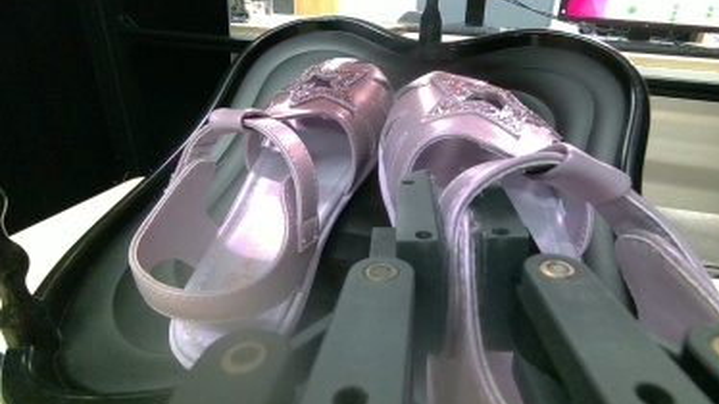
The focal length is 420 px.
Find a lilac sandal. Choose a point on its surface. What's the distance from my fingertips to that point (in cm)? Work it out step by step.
Where the fingertips would meet: at (440, 204), depth ≈ 11.2 cm
Lilac sandal: at (250, 254), depth ≈ 18.8 cm
Forward = object depth − fingertip depth = 18.8 − 11.2 = 7.6 cm
Right of the fingertips ≈ -7.9 cm
Down from the fingertips ≈ 2.7 cm
Straight-line distance = √(forward² + right² + down²) = √(7.6² + (-7.9)² + 2.7²) = 11.3 cm
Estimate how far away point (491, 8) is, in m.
1.69
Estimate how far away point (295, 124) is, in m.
0.23
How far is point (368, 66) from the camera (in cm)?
24.1
